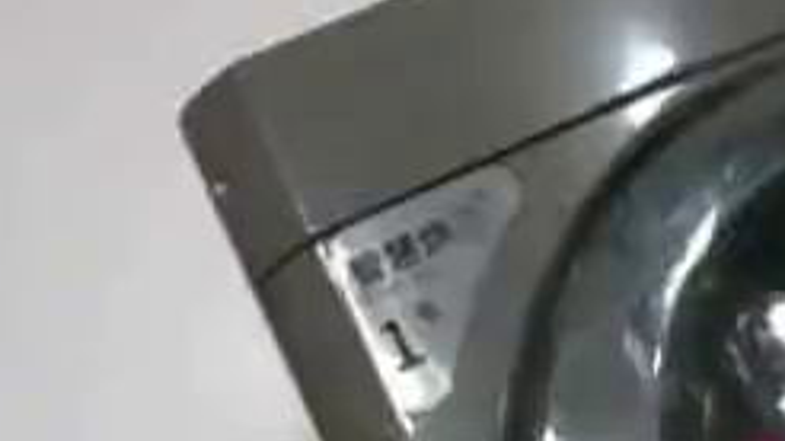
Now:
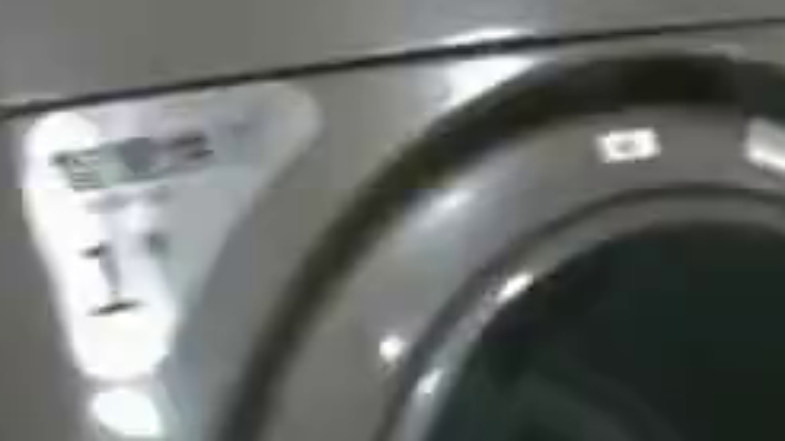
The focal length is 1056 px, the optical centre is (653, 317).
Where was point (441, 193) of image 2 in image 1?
[625, 223]
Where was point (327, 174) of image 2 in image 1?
[538, 229]
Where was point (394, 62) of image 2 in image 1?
[568, 127]
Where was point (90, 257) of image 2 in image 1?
[388, 330]
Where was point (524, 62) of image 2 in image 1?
[669, 96]
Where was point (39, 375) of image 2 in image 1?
[375, 419]
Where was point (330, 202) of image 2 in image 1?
[544, 250]
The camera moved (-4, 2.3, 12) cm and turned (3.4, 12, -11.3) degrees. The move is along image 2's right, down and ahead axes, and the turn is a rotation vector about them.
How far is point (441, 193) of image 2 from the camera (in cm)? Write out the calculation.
Match in image 1: (625, 223)
Lens distortion: small
Corrected for the turn = (625, 223) rotated by (-3.4, -12, 11.3) degrees = (415, 258)
Shift in y = 258 - 193 = 65 px
Pixels from centre = 258 - 317 = -59 px
Depth = (focal length · move down - pixels from centre · move ahead) / shift = (1056 · 2.3 - (-59) · 12) / 65 = (2428.8 - (-708)) / 65 = 3136.8 / 65 = 48.3 cm
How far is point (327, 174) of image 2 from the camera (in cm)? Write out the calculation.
Match in image 1: (538, 229)
Lens distortion: small
Corrected for the turn = (538, 229) rotated by (-3.4, -12, 11.3) degrees = (322, 245)
Shift in y = 245 - 174 = 71 px
Pixels from centre = 245 - 317 = -72 px
Depth = (focal length · move down - pixels from centre · move ahead) / shift = (1056 · 2.3 - (-72) · 12) / 71 = (2428.8 - (-864)) / 71 = 3292.8 / 71 = 46.4 cm
